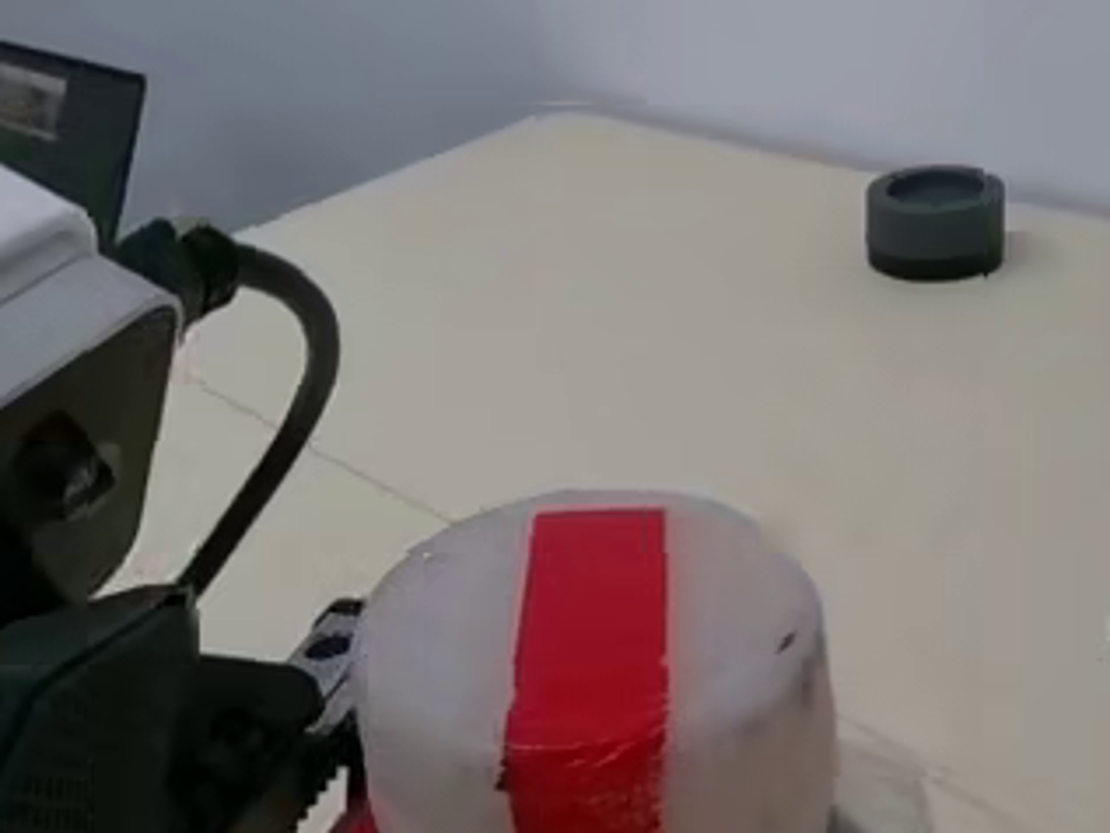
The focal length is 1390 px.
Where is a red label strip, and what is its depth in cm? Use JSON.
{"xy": [586, 726], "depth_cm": 9.0}
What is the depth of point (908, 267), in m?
0.62
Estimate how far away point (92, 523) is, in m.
0.15
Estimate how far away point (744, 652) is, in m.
0.10
